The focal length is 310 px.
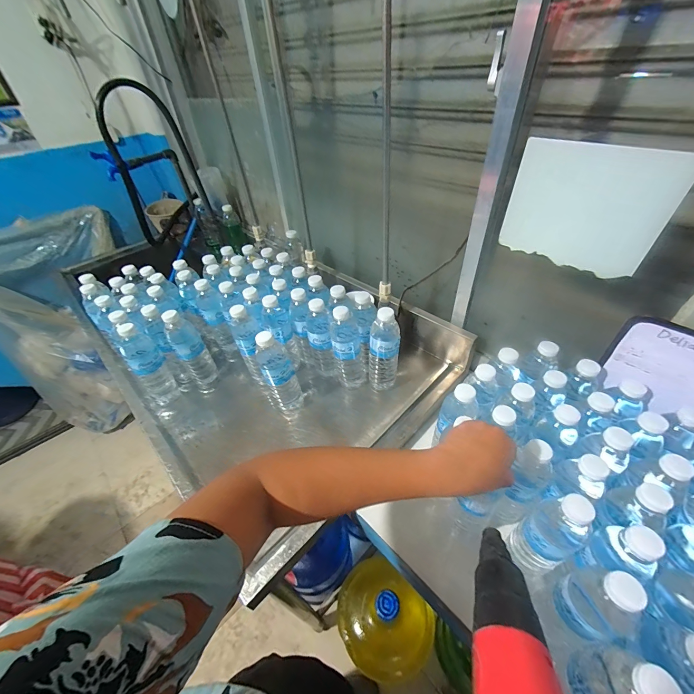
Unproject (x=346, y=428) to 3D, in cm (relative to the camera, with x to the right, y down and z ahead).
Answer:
(-0.1, 17.2, 65.5)

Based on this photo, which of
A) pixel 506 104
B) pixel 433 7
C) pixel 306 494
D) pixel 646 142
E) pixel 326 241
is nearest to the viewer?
pixel 306 494

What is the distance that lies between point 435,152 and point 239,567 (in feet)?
3.138

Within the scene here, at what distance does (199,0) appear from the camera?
1235mm

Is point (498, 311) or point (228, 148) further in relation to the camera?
point (228, 148)

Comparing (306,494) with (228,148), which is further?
(228,148)

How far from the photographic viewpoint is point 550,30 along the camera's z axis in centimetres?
40.4

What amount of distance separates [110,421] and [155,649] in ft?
5.911

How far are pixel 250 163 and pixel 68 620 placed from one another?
1.354 meters

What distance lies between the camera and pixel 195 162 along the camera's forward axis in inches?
54.09

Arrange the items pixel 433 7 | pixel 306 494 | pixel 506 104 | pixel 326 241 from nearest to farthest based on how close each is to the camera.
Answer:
pixel 306 494 → pixel 506 104 → pixel 433 7 → pixel 326 241

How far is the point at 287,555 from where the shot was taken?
1.588ft

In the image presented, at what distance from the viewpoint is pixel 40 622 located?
0.515 ft

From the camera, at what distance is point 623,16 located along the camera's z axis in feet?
1.585

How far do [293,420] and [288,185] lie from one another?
747mm

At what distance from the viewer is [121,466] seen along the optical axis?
1401 millimetres

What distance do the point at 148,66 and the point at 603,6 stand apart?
1.497 meters

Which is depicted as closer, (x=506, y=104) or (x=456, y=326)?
(x=506, y=104)

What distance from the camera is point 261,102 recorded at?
860mm

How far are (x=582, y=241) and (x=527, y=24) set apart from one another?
0.293 metres

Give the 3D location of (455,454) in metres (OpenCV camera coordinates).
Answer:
(0.119, 0.118, 0.342)

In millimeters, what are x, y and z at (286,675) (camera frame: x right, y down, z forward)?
(-106, 574, 544)

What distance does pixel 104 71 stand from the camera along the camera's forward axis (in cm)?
127.0
